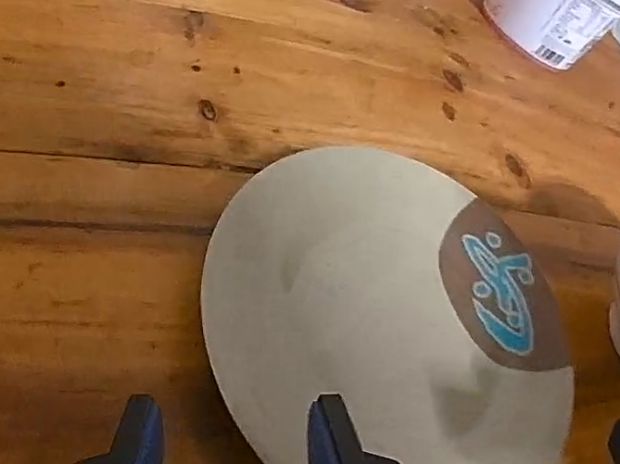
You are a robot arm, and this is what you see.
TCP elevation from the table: 0.04 m
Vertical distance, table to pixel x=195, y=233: 0.00 m
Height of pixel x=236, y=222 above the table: 0.02 m
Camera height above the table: 0.16 m
